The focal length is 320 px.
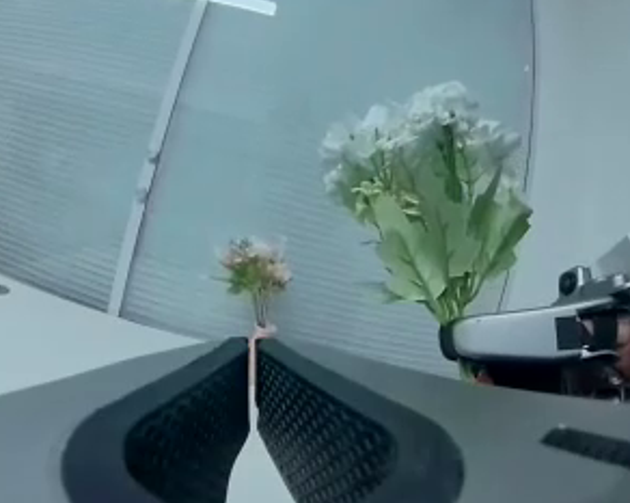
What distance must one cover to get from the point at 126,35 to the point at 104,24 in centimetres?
8.1

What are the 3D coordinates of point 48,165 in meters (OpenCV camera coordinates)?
(-0.698, -0.203, 0.659)

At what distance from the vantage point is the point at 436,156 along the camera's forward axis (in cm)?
20.8

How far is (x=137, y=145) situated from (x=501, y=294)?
1150 mm

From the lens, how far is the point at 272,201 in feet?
2.661

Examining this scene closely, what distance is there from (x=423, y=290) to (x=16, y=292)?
0.902m

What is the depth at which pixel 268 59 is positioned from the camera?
753 millimetres

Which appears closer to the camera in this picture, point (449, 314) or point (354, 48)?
point (449, 314)

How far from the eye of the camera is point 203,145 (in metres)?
0.750

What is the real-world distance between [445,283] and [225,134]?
697mm

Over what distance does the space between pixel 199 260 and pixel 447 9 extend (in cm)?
107.3

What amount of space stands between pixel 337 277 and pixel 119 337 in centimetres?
55.6

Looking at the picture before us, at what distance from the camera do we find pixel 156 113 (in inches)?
27.81

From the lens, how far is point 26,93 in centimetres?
60.6

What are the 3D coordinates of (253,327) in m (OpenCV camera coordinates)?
(-0.155, 0.200, 0.847)

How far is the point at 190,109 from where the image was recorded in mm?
728

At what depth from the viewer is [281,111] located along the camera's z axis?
782mm

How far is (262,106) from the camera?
769 mm

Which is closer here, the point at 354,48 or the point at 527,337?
the point at 527,337

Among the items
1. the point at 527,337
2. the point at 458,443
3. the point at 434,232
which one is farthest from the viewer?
the point at 434,232

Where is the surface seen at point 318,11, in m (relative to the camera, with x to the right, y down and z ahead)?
(0.034, -0.663, 0.762)

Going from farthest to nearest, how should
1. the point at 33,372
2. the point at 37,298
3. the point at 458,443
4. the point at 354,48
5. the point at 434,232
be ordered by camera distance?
the point at 354,48, the point at 37,298, the point at 33,372, the point at 434,232, the point at 458,443

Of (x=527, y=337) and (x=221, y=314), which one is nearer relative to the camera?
(x=527, y=337)
